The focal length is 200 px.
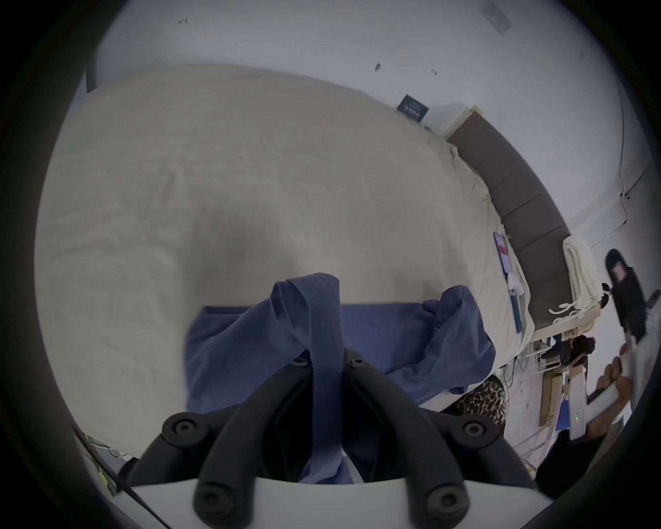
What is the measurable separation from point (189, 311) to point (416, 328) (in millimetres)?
279

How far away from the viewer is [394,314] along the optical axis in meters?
0.250

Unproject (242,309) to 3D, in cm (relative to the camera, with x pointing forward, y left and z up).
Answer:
(18.1, 8.9, -4.5)

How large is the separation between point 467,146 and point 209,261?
1.215m

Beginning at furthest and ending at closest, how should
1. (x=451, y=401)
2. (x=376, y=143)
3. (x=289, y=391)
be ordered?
(x=376, y=143) → (x=451, y=401) → (x=289, y=391)

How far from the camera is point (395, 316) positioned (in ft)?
0.817

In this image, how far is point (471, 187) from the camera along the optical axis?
2.092 ft

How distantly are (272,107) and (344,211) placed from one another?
0.326 m

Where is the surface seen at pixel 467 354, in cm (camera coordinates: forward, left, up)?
(20.0, -18.0, -11.9)

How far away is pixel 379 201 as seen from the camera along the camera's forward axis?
334mm

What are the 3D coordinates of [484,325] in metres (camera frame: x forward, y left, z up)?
(0.350, -0.356, -0.141)

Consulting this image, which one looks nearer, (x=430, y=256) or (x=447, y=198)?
(x=430, y=256)

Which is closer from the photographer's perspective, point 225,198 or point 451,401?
point 225,198

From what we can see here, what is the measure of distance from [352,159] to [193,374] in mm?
424

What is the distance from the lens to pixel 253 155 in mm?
261

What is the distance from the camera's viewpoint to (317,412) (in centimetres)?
7.5

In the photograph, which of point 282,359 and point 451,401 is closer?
point 282,359

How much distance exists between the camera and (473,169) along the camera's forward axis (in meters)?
0.722

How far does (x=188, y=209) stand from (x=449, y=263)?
459mm

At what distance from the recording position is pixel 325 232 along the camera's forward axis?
259 mm

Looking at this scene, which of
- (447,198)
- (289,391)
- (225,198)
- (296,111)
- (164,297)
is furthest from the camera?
(447,198)

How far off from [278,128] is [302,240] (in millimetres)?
255

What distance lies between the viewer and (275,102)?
0.356 m
